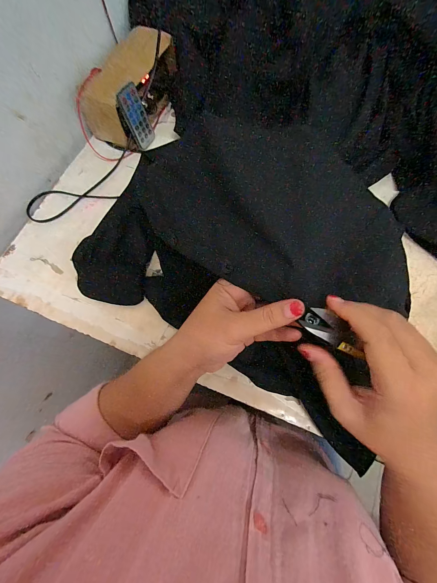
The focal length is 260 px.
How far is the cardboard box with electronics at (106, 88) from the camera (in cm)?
43.0
